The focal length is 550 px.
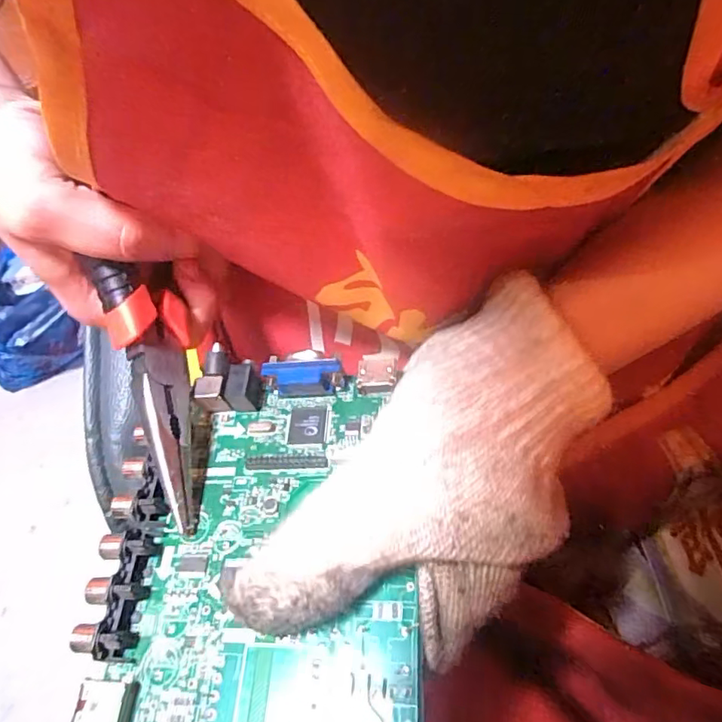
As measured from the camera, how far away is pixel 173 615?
175 mm

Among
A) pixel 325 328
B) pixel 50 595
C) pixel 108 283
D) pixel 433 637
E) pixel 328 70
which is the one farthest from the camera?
pixel 50 595

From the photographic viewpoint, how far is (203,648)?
16.9cm

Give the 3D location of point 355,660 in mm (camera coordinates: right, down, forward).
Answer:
(-2, 87, 158)

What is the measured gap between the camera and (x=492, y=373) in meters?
0.160

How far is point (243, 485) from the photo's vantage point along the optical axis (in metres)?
0.196

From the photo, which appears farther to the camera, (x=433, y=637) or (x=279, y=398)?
(x=279, y=398)

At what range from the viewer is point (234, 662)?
0.540 feet

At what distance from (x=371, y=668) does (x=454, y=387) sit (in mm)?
83

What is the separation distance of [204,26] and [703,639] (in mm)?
295

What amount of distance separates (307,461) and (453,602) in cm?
6.9

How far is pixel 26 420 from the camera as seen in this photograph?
1.095 meters

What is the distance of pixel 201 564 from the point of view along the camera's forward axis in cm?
18.3

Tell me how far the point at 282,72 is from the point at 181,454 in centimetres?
12.6

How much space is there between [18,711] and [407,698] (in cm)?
95.2

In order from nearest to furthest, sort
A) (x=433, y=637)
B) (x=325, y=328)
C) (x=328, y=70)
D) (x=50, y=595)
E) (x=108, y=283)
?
1. (x=328, y=70)
2. (x=433, y=637)
3. (x=108, y=283)
4. (x=325, y=328)
5. (x=50, y=595)

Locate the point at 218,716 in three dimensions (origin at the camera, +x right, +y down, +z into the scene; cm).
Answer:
(-4.1, 10.2, 15.7)

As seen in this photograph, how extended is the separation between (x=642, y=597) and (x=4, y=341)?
3.549 ft

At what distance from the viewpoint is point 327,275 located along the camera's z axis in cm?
19.2

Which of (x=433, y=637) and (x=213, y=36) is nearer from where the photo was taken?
(x=213, y=36)

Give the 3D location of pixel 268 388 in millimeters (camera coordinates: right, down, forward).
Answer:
(-36, 11, 216)

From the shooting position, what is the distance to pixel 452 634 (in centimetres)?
15.5

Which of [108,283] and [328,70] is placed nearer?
[328,70]
